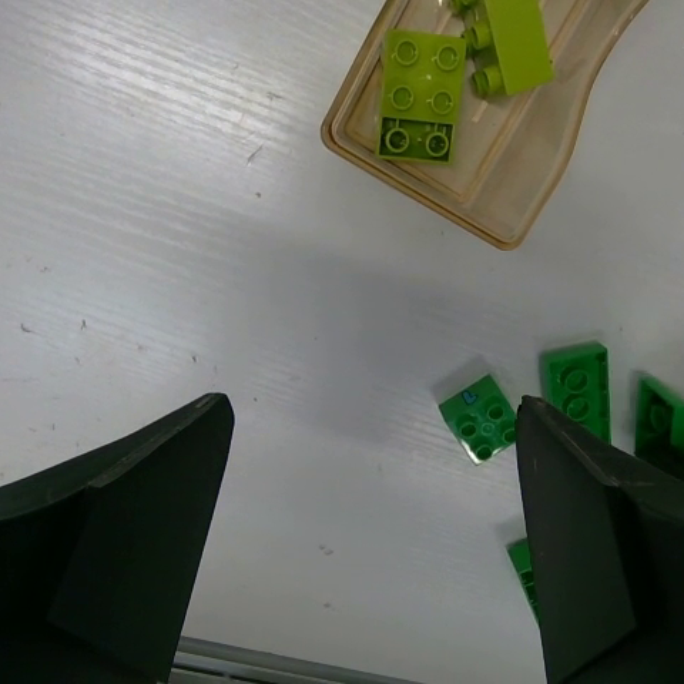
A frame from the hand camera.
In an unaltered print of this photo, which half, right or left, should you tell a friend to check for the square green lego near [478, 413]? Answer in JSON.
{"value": "right"}
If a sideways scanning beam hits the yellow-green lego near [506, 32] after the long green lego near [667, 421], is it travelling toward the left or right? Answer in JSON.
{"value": "left"}
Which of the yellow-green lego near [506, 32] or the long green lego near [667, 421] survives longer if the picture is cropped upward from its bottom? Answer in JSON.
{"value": "the yellow-green lego"}
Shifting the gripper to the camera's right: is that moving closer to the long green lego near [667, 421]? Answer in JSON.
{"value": "yes"}
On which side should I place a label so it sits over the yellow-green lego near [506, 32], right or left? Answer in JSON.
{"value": "right"}
